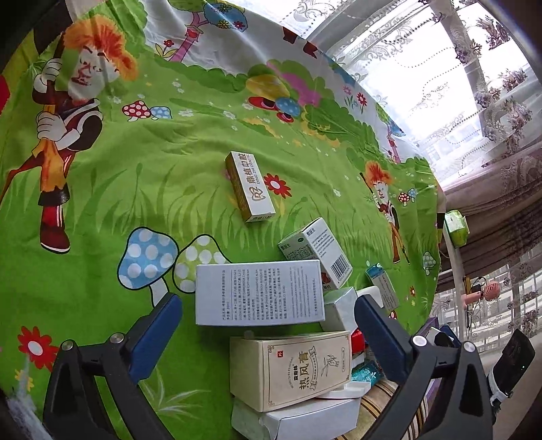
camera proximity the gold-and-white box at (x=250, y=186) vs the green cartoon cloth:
the green cartoon cloth
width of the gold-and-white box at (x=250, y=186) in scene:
0.033 m
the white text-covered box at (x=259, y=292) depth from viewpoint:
0.127 m
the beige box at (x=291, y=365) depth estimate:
0.118 m
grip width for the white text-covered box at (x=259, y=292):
0.041 m
